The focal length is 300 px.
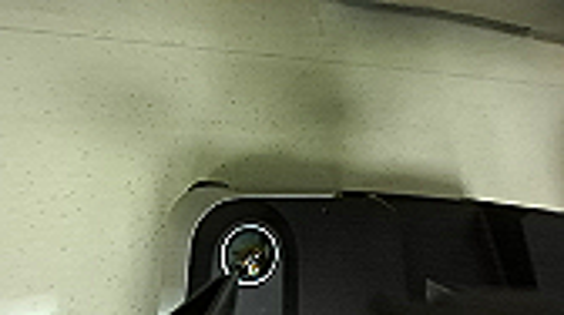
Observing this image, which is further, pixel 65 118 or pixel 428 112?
pixel 428 112

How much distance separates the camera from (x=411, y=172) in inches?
27.53

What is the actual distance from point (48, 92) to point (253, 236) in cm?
46.8

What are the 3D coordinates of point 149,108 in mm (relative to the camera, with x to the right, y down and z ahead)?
(-238, -88, 547)

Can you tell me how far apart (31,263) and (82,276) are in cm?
7.3

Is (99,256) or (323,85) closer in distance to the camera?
(99,256)

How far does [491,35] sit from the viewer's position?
866 millimetres

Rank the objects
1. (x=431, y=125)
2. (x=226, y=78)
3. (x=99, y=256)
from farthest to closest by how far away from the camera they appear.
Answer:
(x=431, y=125) > (x=226, y=78) > (x=99, y=256)

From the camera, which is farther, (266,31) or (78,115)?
(266,31)

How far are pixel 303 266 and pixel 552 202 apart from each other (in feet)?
2.956

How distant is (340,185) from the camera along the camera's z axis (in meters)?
0.636

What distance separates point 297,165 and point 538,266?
1.282ft

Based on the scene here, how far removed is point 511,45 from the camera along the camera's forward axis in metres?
0.886

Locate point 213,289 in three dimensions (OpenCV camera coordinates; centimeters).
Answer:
(-2.6, 5.0, 11.5)

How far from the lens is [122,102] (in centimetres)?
53.6

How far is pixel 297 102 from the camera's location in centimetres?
64.0

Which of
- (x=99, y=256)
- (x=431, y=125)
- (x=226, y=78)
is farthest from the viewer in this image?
(x=431, y=125)

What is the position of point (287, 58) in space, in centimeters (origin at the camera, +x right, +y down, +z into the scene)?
(1.1, -21.2, 65.2)

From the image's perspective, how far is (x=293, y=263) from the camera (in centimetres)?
28.6

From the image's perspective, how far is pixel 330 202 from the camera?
1.040ft

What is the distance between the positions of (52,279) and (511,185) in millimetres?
1015

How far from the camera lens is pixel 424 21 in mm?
794

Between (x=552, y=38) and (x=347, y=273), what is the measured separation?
43.84 inches
